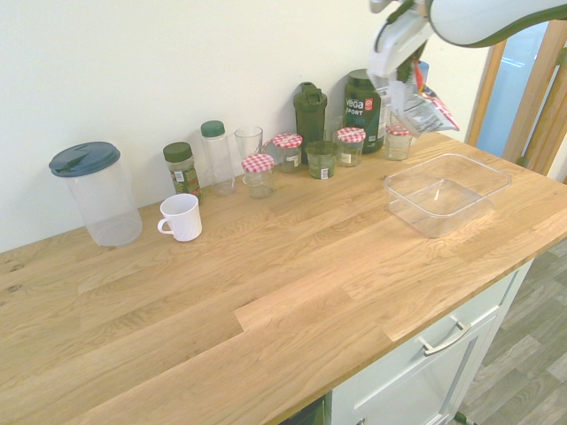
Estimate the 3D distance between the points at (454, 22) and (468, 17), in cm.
1.4
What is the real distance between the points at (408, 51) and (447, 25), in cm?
18.5
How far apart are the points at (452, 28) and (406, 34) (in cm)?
14.0
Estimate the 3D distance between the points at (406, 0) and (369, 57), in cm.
8.2
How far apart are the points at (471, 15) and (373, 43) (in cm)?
18.0
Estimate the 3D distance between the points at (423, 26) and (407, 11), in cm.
6.2
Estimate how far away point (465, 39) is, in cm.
35.5
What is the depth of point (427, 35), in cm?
53.7
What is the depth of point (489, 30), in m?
0.336
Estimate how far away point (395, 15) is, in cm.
45.9
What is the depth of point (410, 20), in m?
0.474
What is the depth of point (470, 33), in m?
0.345
